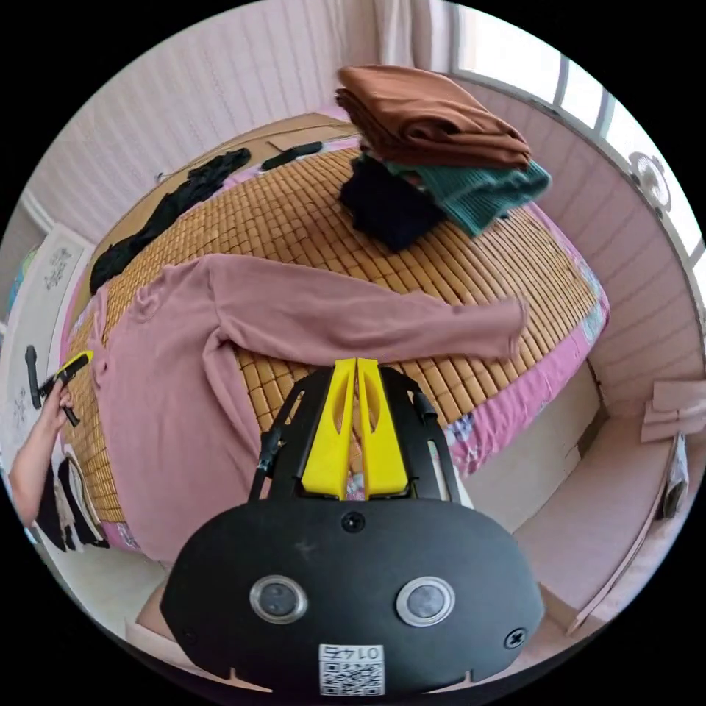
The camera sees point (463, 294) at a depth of 0.323 m.
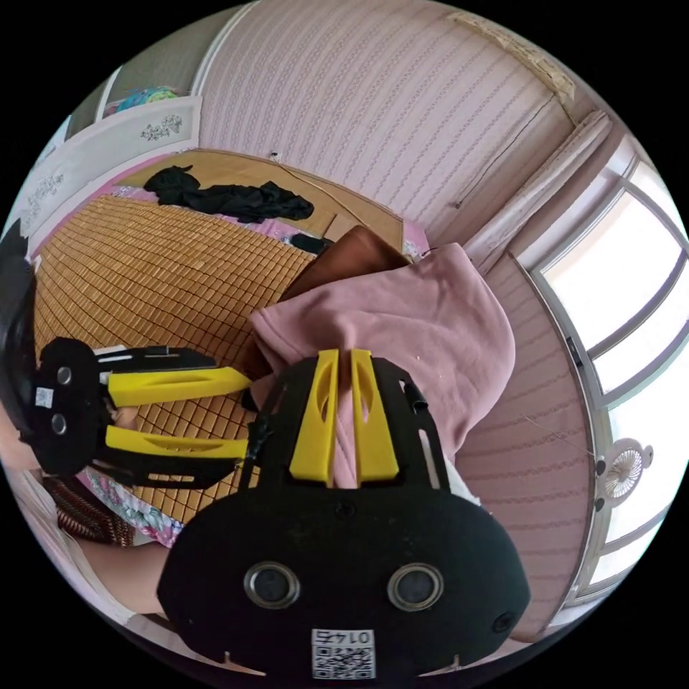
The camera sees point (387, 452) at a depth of 0.063 m.
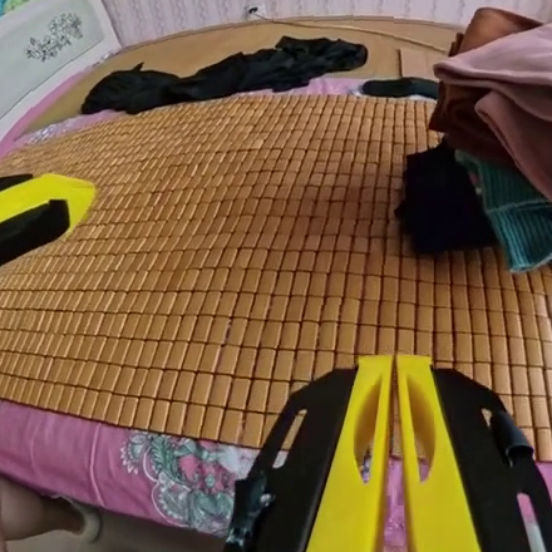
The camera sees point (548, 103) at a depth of 0.236 m.
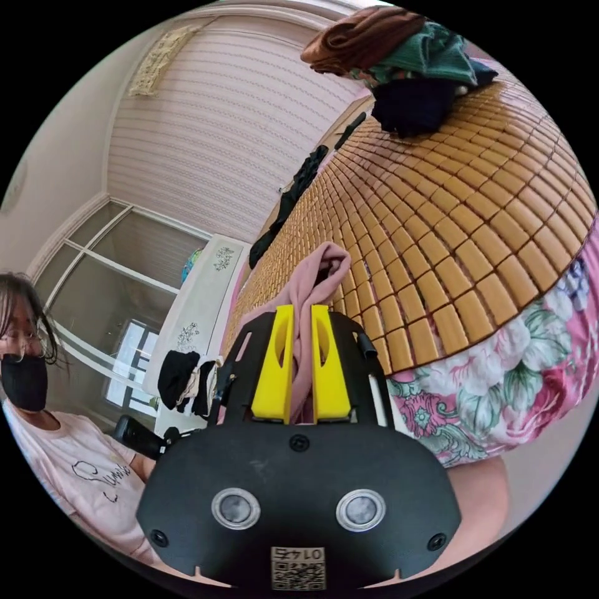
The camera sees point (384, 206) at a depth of 0.239 m.
